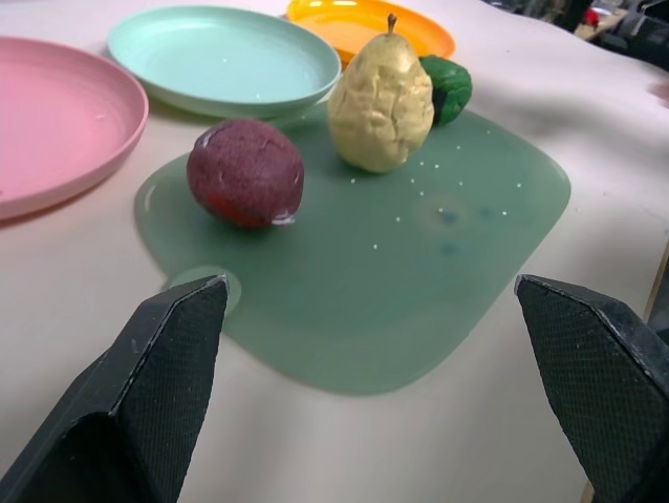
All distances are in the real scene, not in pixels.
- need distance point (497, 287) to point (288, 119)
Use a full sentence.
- The real-world distance between point (497, 287) and point (288, 119) is approximately 8 in.
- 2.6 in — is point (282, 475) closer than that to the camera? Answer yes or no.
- No.
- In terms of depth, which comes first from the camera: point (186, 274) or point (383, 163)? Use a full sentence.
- In the comparison between point (186, 274) and point (383, 163), the closer to the camera is point (186, 274).
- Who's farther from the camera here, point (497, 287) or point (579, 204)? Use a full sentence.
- Between point (497, 287) and point (579, 204), the one lying at greater depth is point (579, 204).
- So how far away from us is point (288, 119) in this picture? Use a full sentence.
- The camera is separated from point (288, 119) by 13 in.
